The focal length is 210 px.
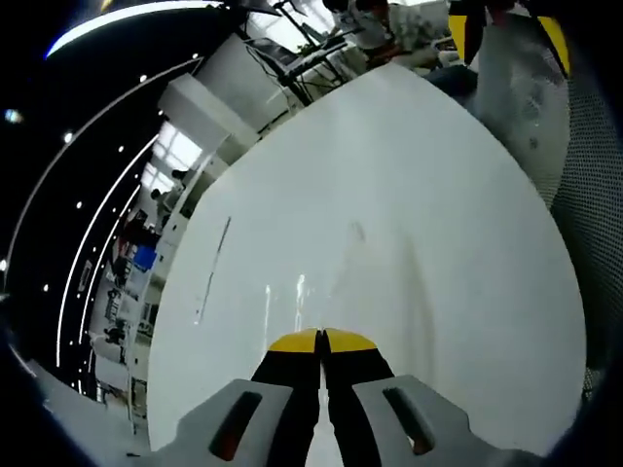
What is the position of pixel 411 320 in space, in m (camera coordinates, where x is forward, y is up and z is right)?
(0.153, -0.075, 0.081)

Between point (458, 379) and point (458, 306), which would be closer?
point (458, 379)

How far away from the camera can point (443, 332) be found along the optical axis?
130 millimetres

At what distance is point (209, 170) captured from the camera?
2.81m

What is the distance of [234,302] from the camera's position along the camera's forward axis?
0.996 feet

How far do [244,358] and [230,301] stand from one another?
0.364 ft

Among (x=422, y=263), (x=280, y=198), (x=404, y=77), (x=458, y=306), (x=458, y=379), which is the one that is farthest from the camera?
(x=404, y=77)

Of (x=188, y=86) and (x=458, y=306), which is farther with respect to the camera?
(x=188, y=86)

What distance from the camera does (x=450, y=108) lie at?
265 mm

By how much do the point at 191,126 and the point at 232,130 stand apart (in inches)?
44.71

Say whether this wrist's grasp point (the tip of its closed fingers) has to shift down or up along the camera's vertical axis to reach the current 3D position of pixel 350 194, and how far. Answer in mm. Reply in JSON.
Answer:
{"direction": "up", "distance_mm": 107}

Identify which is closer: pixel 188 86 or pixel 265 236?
pixel 265 236

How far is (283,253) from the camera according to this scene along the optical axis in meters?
0.30

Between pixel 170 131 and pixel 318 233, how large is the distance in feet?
19.54

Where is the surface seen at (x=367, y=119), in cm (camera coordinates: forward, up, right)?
(39.3, 25.1, 11.0)

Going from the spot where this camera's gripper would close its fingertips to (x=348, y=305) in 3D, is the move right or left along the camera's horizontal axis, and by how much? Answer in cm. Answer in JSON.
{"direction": "right", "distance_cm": 3.4}

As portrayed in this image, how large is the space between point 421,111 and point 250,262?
1.382ft

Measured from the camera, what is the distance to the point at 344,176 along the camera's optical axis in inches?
12.58

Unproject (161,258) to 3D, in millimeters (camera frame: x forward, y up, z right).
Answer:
(1833, -278, -1765)

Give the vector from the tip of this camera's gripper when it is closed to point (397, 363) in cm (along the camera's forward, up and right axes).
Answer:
(1.3, -5.7, 6.9)

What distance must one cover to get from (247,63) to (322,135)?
16.115 ft

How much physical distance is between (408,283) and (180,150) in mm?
6057

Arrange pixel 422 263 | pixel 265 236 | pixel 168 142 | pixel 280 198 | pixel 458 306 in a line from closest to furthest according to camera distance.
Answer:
1. pixel 458 306
2. pixel 422 263
3. pixel 265 236
4. pixel 280 198
5. pixel 168 142

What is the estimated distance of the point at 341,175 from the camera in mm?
325

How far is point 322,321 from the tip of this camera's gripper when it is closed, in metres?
0.09

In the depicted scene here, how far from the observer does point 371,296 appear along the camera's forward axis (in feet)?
0.62

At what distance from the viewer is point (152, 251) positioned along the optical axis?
1.78 metres
